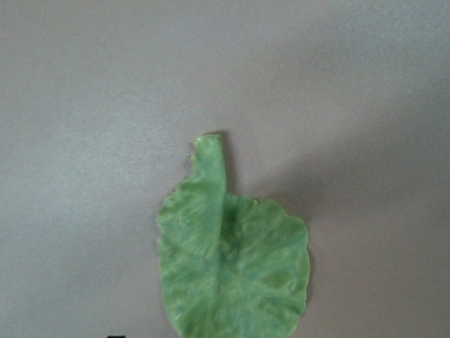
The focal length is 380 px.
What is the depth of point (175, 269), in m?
0.26
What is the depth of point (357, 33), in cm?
21.9
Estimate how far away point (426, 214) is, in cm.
24.9
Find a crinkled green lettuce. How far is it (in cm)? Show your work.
Position in the image: (232, 251)
Edges: (158, 243), (307, 239)
Apparent span = sqrt((307 - 158)^2 + (243 - 239)^2) = 149 px
Actual span: about 9.8 cm
Depth = focal length * actual span / apparent span = 380 * 9.8 / 149 = 25.0 cm
